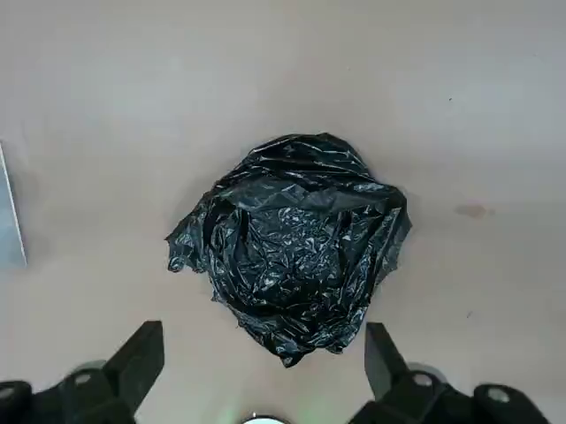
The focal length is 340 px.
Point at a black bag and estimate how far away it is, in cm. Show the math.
Pixel: (295, 236)
Edge pixels: (236, 316), (363, 163)
Span in the image = √((363 − 236)² + (316 − 163)²) = 199 px
Physical span ≈ 33.3 cm
Depth = focal length × physical span / span in the image = 340 × 33.3 / 199 = 56.9 cm
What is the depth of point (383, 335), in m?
0.130
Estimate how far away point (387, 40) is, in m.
0.527
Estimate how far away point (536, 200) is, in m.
0.593
